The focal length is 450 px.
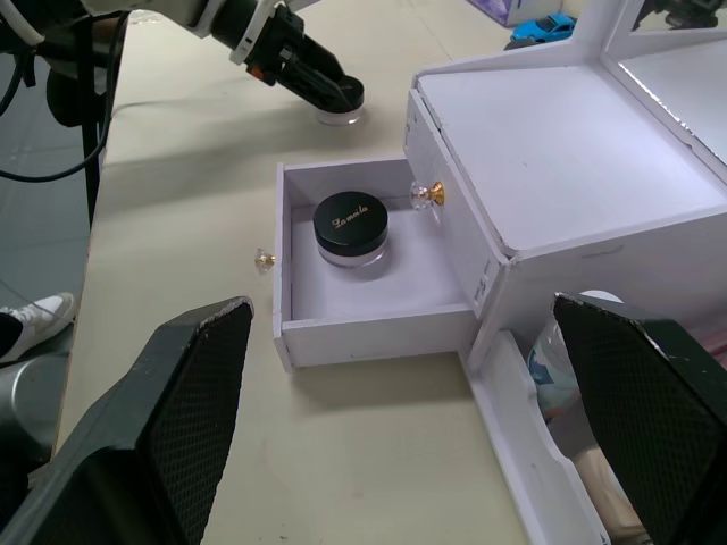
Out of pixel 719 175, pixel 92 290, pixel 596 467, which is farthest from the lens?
pixel 92 290

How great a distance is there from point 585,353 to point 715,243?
0.591ft

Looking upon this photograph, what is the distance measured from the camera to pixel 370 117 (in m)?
0.458

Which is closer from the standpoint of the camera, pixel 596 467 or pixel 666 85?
pixel 596 467

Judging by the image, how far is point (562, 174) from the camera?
0.743ft

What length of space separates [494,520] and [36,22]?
465mm

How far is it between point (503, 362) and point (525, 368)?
15 millimetres

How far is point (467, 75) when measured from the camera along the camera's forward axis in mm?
286

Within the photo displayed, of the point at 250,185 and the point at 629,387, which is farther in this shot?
the point at 250,185

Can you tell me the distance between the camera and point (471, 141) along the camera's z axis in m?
0.243

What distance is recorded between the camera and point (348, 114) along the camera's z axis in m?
0.449

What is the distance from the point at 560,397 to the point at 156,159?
0.391 meters

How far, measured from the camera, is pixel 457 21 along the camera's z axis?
60.3 cm

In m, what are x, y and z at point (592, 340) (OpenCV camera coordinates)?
(0.045, 0.014, 0.087)

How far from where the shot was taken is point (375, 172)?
33.2 centimetres

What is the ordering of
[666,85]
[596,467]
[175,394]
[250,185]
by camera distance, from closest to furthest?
[175,394], [596,467], [666,85], [250,185]

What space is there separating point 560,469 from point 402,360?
0.393 ft

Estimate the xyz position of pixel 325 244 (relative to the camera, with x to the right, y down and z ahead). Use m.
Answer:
(-0.026, -0.016, 0.304)

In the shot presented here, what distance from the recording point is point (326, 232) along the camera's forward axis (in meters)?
0.303

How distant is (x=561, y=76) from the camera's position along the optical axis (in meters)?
0.288

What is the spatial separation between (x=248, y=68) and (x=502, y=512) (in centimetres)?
39.6

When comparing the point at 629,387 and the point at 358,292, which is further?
the point at 358,292

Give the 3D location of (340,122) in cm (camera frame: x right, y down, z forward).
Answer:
(-2.3, -14.8, 44.8)
